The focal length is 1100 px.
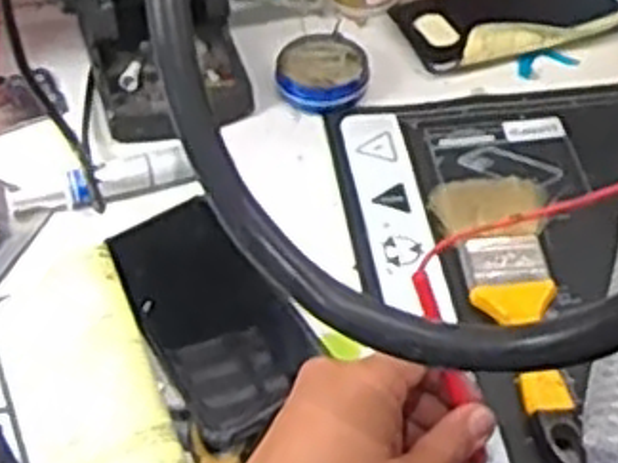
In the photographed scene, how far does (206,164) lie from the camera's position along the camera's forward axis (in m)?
0.42

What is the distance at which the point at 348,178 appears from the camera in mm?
697

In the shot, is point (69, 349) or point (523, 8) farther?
point (523, 8)

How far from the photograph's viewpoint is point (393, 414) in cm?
50.1

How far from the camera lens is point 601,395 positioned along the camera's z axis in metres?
0.58

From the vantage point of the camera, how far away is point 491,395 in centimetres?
59.0

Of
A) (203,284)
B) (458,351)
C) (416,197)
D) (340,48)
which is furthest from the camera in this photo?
(203,284)

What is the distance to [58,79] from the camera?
2.476ft

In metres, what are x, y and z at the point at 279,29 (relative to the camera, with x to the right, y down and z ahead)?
(-0.021, -0.144, 0.774)

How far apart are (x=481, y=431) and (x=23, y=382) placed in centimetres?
24.0

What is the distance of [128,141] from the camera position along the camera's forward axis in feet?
2.35

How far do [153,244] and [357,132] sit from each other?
0.20m

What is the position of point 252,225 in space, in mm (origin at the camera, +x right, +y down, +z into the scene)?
(-21, -2, 415)

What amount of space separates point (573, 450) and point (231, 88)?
32.5 cm

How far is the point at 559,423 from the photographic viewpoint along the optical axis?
577 millimetres

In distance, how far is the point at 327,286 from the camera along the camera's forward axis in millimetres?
406

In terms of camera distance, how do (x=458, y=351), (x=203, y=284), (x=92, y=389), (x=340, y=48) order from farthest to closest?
(x=203, y=284) > (x=340, y=48) > (x=92, y=389) > (x=458, y=351)

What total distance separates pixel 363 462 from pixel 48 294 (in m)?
0.21

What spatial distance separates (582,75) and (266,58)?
0.22 m

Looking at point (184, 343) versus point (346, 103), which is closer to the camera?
point (346, 103)

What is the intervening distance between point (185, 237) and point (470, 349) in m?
0.47

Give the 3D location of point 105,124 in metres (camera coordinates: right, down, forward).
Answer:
(-0.135, -0.071, 0.721)

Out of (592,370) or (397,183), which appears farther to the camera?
(397,183)
